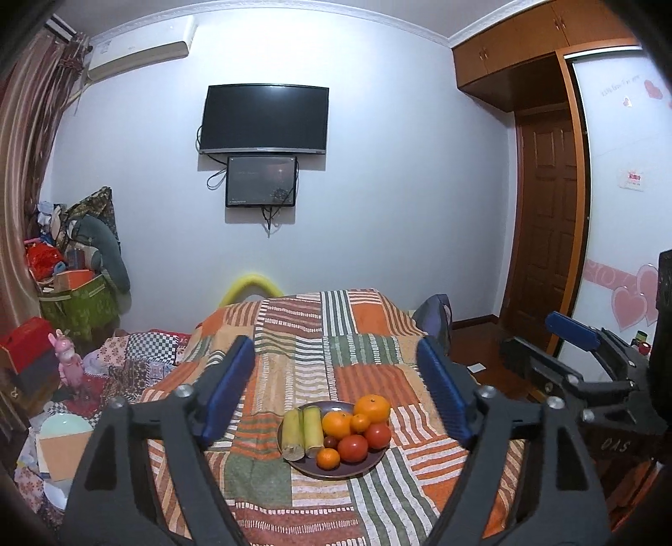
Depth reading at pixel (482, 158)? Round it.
approx. 1.7 m
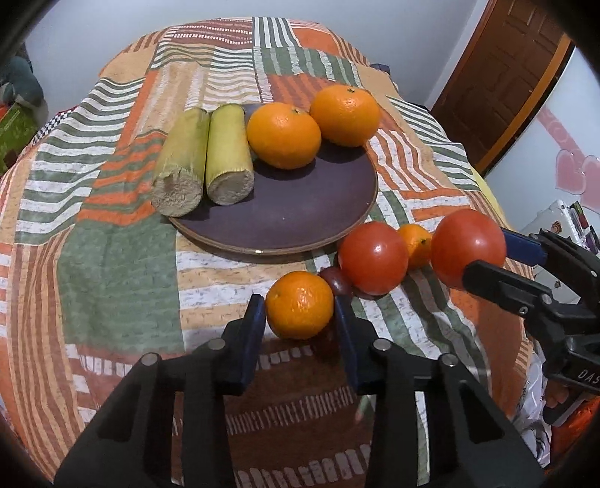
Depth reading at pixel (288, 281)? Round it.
approx. 0.1 m
